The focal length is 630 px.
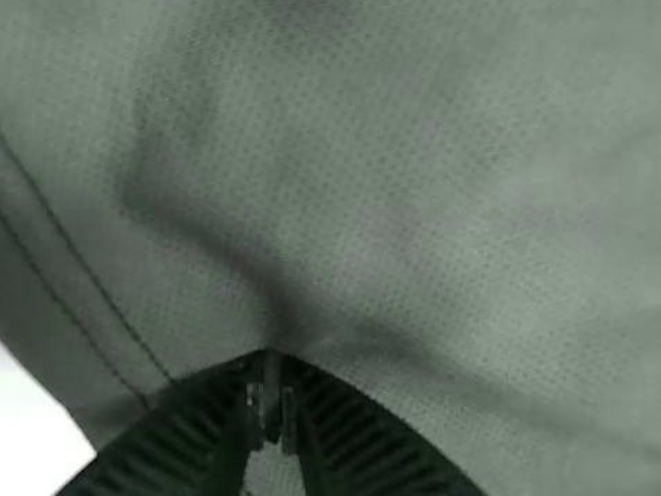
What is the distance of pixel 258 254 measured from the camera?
11.0 cm

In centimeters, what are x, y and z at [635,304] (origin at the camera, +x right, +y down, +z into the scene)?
(6.1, 1.1, 12.8)

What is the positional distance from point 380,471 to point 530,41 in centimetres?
7.5

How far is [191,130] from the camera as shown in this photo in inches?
4.10

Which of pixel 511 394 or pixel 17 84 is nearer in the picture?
pixel 17 84

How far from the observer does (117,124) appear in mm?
104

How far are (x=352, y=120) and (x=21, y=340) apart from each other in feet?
0.238

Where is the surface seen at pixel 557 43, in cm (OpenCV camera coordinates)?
(3.9, -3.5, 11.0)

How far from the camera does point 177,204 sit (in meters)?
0.107

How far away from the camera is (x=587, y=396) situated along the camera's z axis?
13.0cm

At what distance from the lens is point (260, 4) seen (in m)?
0.101

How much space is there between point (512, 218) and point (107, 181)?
7.2 centimetres

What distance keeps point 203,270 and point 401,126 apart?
44 mm

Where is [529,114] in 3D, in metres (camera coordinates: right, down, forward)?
(0.035, -0.023, 0.112)

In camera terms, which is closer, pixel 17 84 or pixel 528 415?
pixel 17 84

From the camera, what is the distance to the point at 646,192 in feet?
0.403

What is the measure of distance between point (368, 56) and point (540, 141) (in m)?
0.035

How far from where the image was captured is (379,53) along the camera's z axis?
0.105m

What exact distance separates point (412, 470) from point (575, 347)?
53 millimetres

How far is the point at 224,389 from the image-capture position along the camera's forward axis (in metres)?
0.109
